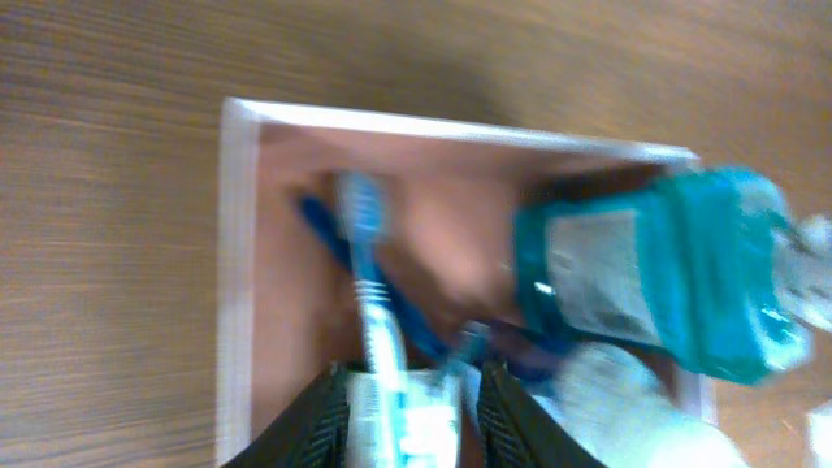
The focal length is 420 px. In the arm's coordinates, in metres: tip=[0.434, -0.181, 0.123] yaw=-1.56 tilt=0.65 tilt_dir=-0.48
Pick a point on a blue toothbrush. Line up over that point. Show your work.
Blue toothbrush: pixel (359, 193)
Where the gripper would land: (327, 324)
Error right in the picture ≈ 0.011 m
Error up in the picture ≈ 0.067 m
Picture right, in the arm's axes = (cos(yaw), sin(yaw)) = (cos(-1.56), sin(-1.56)) = (0.011, -1.000)
Picture up, in the arm's axes = (-sin(yaw), cos(yaw)) = (1.000, 0.011)
Move = error right × picture right + error up × picture up = 0.011 × (0.011, -1.000) + 0.067 × (1.000, 0.011) = (0.067, -0.010) m
Target = tip + move = (0.434, -0.181) + (0.067, -0.010) = (0.501, -0.191) m
Length of the move = √(0.067² + (-0.010)²) = 0.068 m
Lined up already (within 0.02 m)? 0.068 ≥ 0.02, so no
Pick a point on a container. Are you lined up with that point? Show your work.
Container: pixel (299, 336)
Where the gripper would land: (327, 324)
Error right in the picture ≈ -0.014 m
Error up in the picture ≈ -0.006 m
Picture right, in the arm's axes = (cos(yaw), sin(yaw)) = (cos(-1.56), sin(-1.56)) = (0.011, -1.000)
Picture up, in the arm's axes = (-sin(yaw), cos(yaw)) = (1.000, 0.011)
Move = error right × picture right + error up × picture up = -0.014 × (0.011, -1.000) + (-0.006) × (1.000, 0.011) = (-0.006, 0.014) m
Target = tip + move = (0.434, -0.181) + (-0.006, 0.014) = (0.428, -0.167) m
Length of the move = √((-0.006)² + 0.014²) = 0.015 m
Lined up (within 0.02 m)? 0.015 < 0.02, so yes
